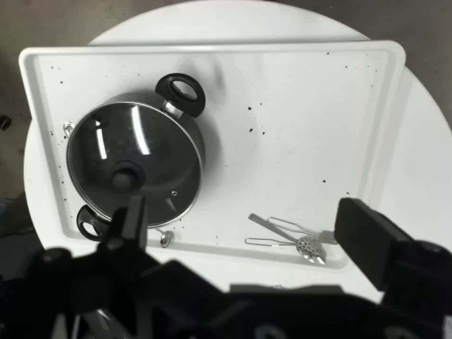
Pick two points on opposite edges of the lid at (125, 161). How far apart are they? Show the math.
True span ~ 24.7 cm
Edges: (66, 151), (201, 175)
Span in pixels = sqrt((201 - 66)**2 + (175 - 151)**2) = 137 px
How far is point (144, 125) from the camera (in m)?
0.66
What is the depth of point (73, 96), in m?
0.69
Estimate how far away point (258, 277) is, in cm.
78.7
